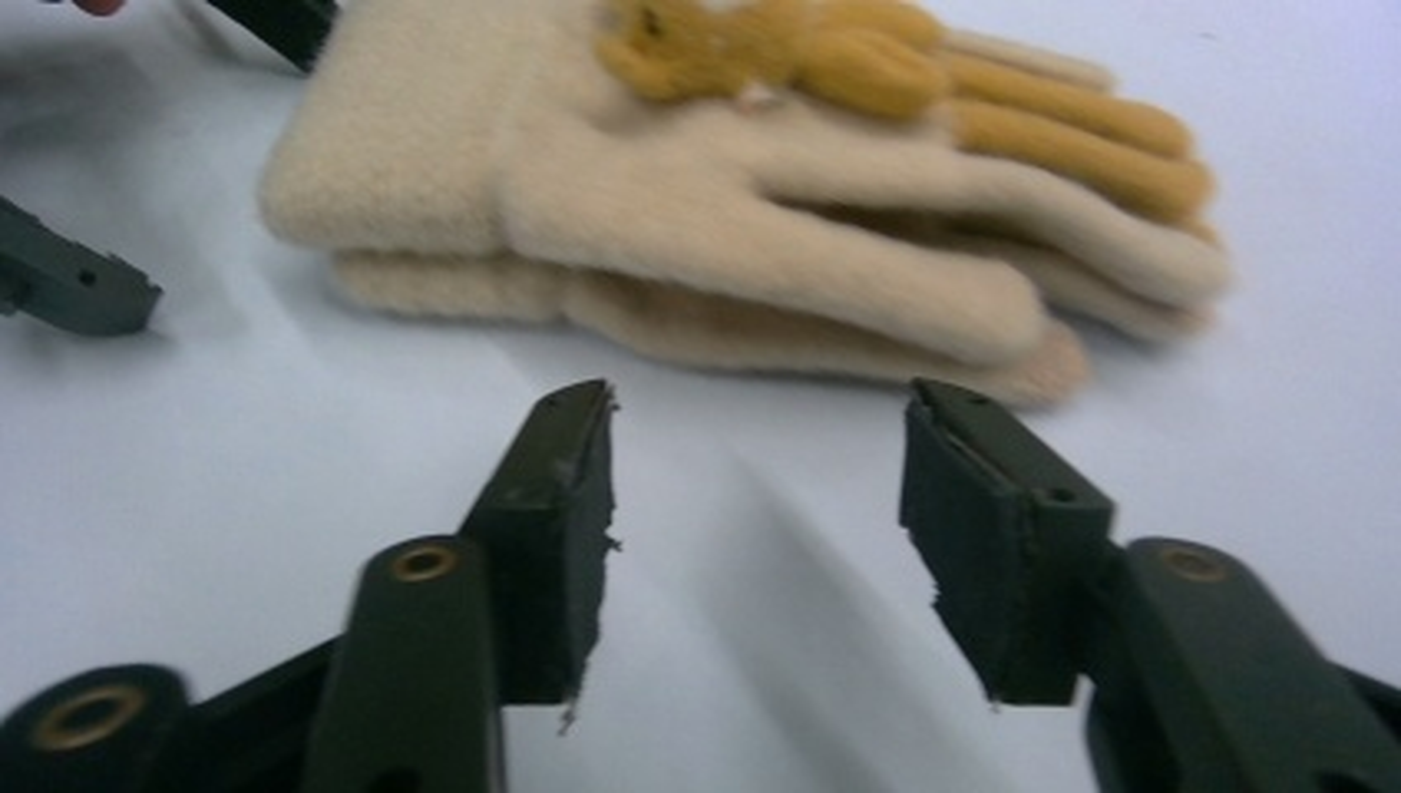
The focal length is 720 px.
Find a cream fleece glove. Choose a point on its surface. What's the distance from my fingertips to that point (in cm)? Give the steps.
Where the fingertips would meet: pixel (755, 451), depth: about 11.2 cm
Cream fleece glove: pixel (480, 170), depth: about 13.2 cm
Forward = object depth - fingertip depth = 13.2 - 11.2 = 2.0 cm
Right of the fingertips: about -4.9 cm
Down from the fingertips: about -5.0 cm
Straight-line distance = sqrt(forward^2 + right^2 + down^2) = sqrt(2.0^2 + (-4.9)^2 + (-5.0)^2) = 7.3 cm
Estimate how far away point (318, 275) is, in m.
0.168
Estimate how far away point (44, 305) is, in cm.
14.0
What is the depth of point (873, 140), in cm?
13.6
